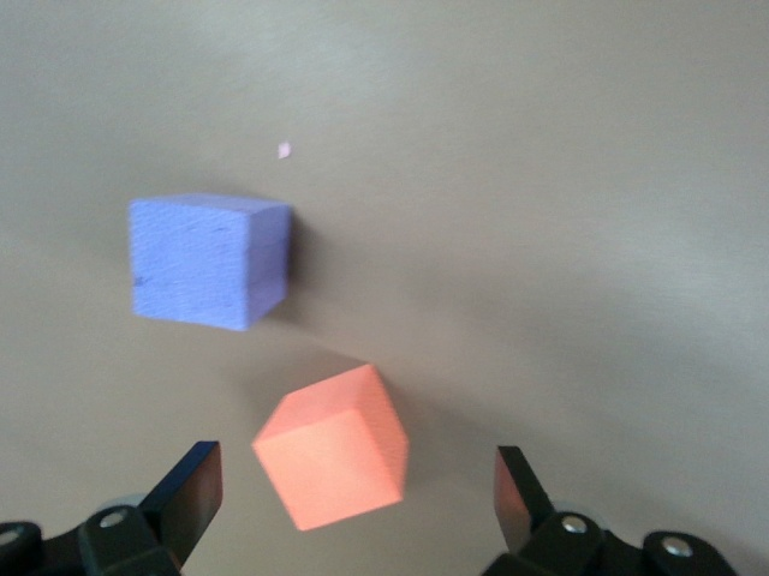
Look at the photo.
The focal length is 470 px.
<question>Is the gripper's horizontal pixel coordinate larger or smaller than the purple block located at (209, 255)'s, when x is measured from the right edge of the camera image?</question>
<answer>smaller</answer>
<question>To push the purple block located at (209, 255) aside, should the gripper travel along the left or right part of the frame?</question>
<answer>left</answer>
